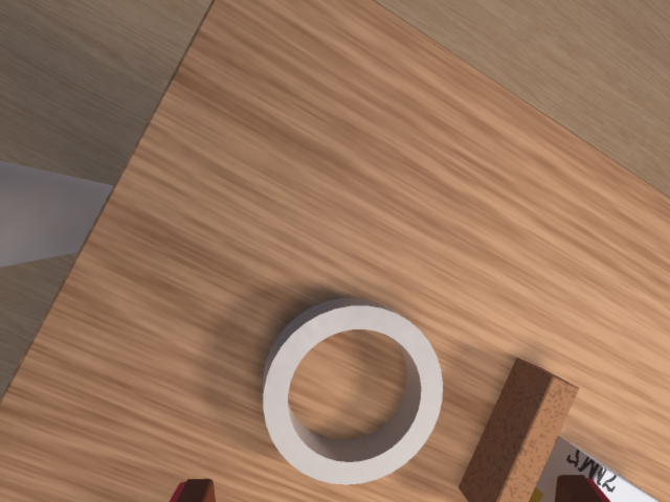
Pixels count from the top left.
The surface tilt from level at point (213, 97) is 0°.
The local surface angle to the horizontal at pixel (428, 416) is 0°.
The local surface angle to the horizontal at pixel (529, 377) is 90°.
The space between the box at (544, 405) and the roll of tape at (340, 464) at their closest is 4.8 cm.
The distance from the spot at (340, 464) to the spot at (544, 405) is 12.1 cm.
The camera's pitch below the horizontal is 79°.
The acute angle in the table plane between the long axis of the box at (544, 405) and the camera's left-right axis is 65°.
